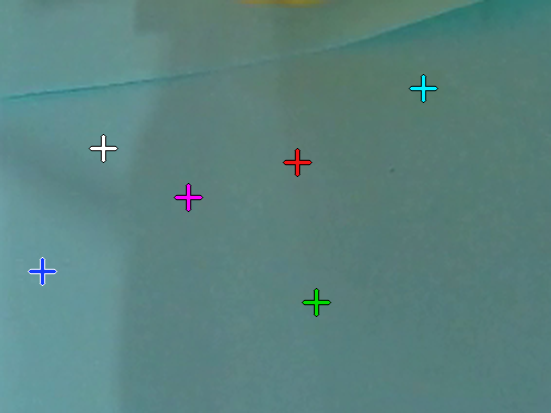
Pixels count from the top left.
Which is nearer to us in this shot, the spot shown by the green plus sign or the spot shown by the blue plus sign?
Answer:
The spot shown by the green plus sign
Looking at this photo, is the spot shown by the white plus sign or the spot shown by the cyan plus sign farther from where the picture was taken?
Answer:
The spot shown by the white plus sign
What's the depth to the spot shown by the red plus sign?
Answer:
3.5 in
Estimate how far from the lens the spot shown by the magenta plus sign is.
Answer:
3.9 in
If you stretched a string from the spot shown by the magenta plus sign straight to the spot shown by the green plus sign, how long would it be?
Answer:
0.9 in
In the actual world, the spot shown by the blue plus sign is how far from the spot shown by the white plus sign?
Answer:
0.8 in
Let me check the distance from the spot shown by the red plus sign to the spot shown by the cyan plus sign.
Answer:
0.7 in
